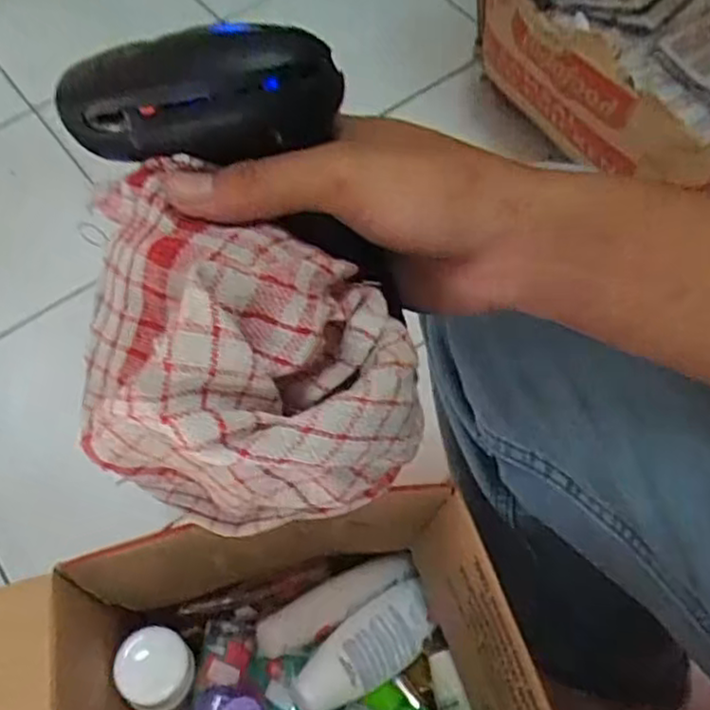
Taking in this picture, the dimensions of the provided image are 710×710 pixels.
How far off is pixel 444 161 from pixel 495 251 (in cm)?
3.6

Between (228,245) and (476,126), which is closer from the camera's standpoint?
(228,245)

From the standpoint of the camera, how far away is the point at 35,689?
0.368 metres

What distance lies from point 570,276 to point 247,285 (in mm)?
119

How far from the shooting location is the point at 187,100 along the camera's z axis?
9.09 inches

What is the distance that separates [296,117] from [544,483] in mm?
217

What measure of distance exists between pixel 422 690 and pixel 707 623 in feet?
0.857

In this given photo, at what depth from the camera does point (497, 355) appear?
32.7 cm

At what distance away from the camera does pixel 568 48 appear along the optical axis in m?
0.725

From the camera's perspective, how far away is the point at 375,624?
1.657 feet

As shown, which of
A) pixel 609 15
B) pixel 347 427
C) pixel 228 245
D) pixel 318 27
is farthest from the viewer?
pixel 318 27

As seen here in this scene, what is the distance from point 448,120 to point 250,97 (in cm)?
84.3

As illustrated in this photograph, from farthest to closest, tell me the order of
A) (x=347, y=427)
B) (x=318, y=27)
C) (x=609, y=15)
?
(x=318, y=27)
(x=609, y=15)
(x=347, y=427)

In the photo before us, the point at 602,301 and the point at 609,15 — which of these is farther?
the point at 609,15

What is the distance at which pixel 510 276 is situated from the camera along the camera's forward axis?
0.820 ft

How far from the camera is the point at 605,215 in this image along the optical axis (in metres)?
0.242

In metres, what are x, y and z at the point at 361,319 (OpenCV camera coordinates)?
(0.002, -0.012, 0.233)

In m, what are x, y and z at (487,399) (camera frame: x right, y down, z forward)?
(0.066, 0.022, 0.346)

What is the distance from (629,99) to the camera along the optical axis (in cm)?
68.6

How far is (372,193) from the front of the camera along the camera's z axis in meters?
0.227

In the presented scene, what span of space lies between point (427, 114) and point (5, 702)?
87.6cm

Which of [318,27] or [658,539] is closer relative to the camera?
[658,539]

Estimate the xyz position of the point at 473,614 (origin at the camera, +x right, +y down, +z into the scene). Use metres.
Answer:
(0.072, 0.158, 0.425)
